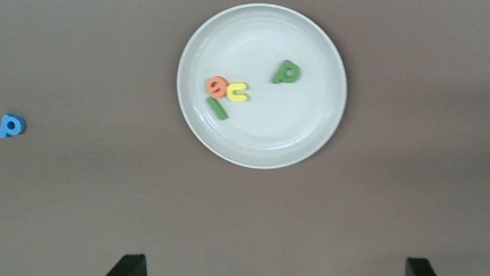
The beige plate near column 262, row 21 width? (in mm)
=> 201
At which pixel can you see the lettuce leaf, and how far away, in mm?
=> Lettuce leaf not visible.
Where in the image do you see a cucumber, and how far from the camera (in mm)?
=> No cucumber in view.
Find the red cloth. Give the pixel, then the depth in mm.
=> Not in frame.
